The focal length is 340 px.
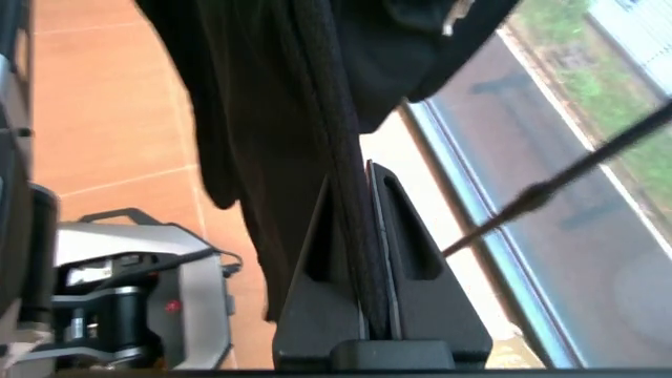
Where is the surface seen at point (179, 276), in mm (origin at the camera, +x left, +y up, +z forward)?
(406, -224, 861)

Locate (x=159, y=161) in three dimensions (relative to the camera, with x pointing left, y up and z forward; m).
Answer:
(0.655, 0.105, 1.233)

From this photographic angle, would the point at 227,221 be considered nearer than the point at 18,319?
No

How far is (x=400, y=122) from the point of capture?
1.486 meters

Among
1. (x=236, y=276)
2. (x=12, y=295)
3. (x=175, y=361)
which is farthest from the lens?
(x=236, y=276)

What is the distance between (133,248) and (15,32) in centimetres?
62.1

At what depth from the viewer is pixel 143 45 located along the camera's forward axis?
145.1 centimetres

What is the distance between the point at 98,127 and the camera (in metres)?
1.249

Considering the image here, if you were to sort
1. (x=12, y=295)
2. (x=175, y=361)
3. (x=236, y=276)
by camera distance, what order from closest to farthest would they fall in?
(x=12, y=295) → (x=175, y=361) → (x=236, y=276)

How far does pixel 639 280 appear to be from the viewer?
38.50 inches

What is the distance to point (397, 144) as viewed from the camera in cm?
143.3

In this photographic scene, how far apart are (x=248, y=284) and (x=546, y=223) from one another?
1.075 metres

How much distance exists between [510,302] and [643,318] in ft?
1.174

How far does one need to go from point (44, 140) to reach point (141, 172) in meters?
0.366

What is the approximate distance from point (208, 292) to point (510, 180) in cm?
114.1

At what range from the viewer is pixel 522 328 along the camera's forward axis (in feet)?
3.880

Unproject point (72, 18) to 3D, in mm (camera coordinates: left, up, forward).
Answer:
(1155, 749, 1449)

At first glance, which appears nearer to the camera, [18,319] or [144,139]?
[18,319]

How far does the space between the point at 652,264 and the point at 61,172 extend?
1.865m

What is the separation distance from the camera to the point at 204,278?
874 mm

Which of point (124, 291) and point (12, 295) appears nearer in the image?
point (12, 295)

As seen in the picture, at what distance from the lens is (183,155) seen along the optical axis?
1258mm

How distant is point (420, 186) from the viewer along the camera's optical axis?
1362 millimetres
